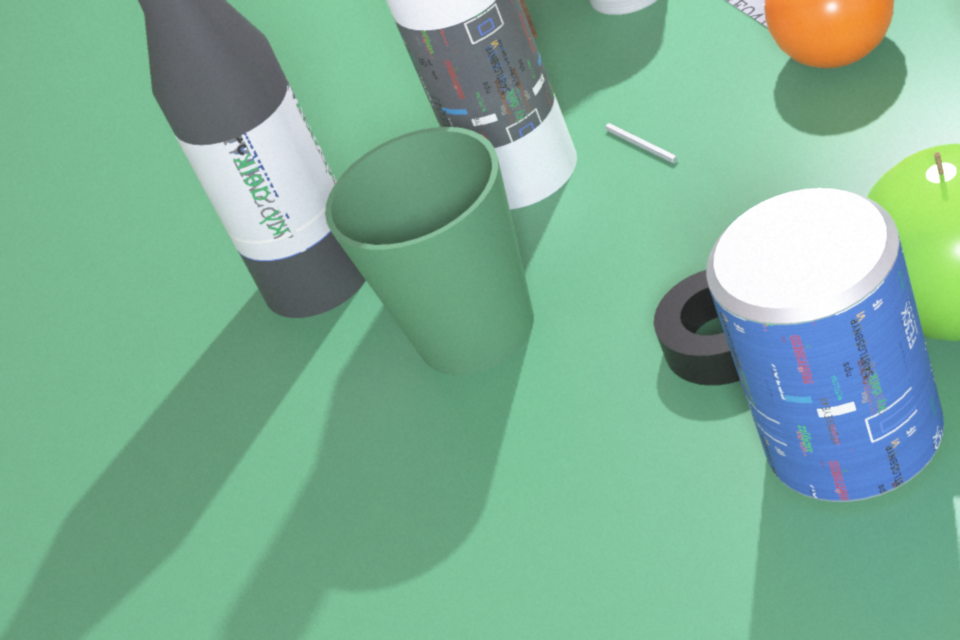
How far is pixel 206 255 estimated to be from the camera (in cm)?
106.1

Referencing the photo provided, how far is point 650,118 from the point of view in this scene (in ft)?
3.351

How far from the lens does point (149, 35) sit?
0.904 m

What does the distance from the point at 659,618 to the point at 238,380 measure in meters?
0.286

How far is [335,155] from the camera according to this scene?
1.090 metres

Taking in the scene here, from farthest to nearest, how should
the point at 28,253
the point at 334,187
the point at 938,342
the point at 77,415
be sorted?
1. the point at 28,253
2. the point at 77,415
3. the point at 334,187
4. the point at 938,342

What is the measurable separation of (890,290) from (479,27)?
0.930 ft

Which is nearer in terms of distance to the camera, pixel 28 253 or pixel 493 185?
pixel 493 185

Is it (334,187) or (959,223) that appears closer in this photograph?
(959,223)

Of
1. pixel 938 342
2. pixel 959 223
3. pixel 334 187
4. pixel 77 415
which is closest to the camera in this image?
pixel 959 223

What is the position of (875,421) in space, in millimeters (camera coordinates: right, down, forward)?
(153, 39, 760)

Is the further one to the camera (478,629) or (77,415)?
(77,415)

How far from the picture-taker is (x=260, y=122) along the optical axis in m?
0.920

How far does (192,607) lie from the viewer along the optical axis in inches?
34.30

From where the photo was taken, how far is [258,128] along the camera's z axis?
92.1 centimetres

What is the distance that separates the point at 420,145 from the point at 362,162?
1.11 inches

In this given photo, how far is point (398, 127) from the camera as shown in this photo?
42.92 inches

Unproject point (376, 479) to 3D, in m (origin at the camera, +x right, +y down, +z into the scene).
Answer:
(-0.047, 0.072, 0.892)

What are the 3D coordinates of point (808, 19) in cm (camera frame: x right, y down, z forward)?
(16.1, -14.7, 96.5)

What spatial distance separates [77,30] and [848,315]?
720 mm

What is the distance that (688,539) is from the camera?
0.807 metres

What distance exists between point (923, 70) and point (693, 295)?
0.630 ft

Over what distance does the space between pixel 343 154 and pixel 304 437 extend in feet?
0.713
